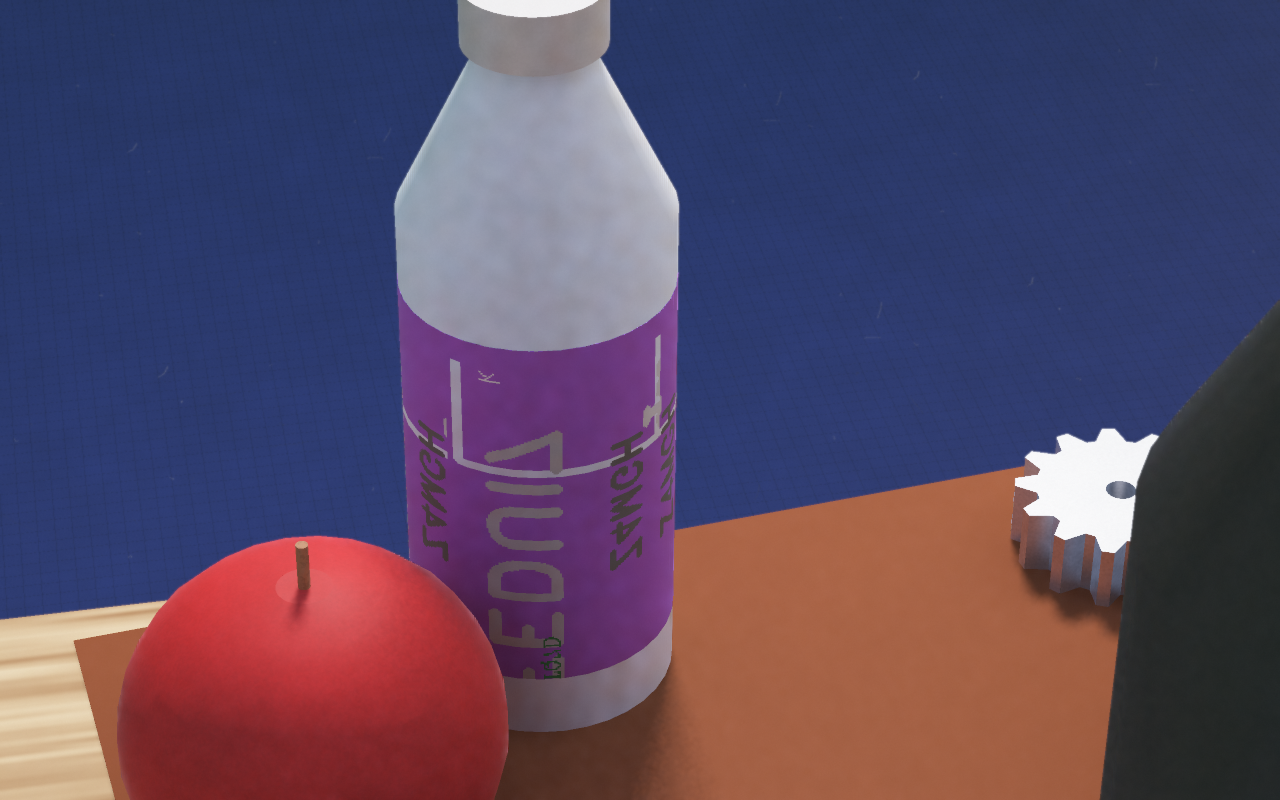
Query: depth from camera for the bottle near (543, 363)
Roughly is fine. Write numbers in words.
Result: two feet
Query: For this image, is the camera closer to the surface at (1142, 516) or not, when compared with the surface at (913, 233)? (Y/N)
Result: Y
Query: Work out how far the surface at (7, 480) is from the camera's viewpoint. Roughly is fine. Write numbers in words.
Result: seven feet
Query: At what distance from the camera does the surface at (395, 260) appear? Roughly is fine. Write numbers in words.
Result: seven feet
